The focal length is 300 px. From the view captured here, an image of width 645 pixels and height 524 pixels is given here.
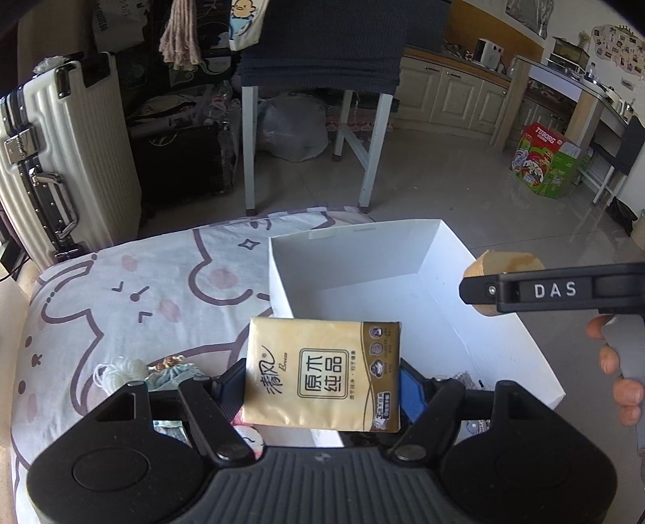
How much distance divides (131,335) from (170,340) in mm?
59

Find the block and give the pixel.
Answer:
[504, 268]

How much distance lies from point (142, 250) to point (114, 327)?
0.150 metres

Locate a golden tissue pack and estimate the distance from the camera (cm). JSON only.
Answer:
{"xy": [325, 373], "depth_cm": 11.7}

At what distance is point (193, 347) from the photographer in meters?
0.340

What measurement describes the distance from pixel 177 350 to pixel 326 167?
0.903 m

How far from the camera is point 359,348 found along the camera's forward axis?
120 mm

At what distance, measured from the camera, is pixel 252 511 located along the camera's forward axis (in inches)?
1.61

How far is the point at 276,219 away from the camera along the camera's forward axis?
0.522 metres

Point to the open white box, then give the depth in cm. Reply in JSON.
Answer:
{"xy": [351, 254], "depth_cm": 40.3}

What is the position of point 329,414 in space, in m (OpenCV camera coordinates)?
(0.002, 0.050, 0.111)

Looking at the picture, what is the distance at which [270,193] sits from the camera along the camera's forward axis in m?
0.881

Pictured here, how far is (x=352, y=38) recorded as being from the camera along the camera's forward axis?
48.4 cm

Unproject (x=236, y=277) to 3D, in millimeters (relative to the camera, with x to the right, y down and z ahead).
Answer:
(-126, -15, 421)

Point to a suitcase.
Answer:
(61, 161)

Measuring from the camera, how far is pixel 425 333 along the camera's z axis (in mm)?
392

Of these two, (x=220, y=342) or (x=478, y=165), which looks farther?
(x=478, y=165)

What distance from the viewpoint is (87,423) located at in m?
0.056

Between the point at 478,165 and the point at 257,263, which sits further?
the point at 478,165

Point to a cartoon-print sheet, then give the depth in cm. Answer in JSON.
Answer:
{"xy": [133, 290], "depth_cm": 37.8}

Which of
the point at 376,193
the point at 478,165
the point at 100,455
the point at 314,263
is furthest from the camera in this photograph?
the point at 478,165

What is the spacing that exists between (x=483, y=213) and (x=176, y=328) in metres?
1.101
